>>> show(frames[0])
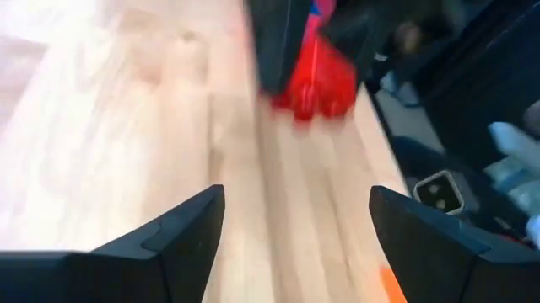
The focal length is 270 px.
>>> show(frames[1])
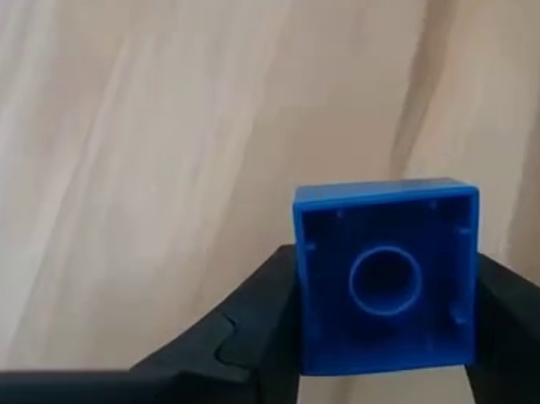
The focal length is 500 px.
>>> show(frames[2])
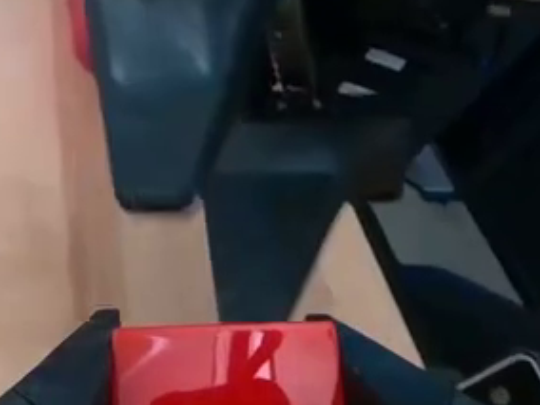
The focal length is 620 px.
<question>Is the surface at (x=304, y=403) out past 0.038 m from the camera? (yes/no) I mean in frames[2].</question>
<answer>yes</answer>
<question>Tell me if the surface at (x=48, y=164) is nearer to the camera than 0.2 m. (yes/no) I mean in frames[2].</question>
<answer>no</answer>
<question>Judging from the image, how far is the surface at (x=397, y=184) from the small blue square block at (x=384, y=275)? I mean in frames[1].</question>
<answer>I get 0.018 m.</answer>
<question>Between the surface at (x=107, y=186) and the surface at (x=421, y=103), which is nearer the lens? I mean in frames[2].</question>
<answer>That would be the surface at (x=421, y=103).</answer>
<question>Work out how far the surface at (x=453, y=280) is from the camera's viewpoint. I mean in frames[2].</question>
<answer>It's roughly 0.883 m from the lens.</answer>
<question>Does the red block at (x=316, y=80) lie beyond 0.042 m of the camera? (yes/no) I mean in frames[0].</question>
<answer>yes</answer>
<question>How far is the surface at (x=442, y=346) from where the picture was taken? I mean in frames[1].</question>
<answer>Around 0.089 m.</answer>
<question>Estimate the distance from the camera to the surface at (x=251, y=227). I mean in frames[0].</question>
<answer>0.219 m from the camera.</answer>
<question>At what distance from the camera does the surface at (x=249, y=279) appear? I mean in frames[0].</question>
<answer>It's about 0.196 m away.</answer>
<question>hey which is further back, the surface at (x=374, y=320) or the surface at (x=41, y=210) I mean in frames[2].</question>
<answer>The surface at (x=374, y=320) is the farther one.</answer>
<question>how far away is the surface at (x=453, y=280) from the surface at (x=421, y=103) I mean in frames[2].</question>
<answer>Approximately 0.729 m.</answer>
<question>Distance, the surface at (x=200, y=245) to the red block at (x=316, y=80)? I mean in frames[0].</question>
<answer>The distance is about 0.070 m.</answer>
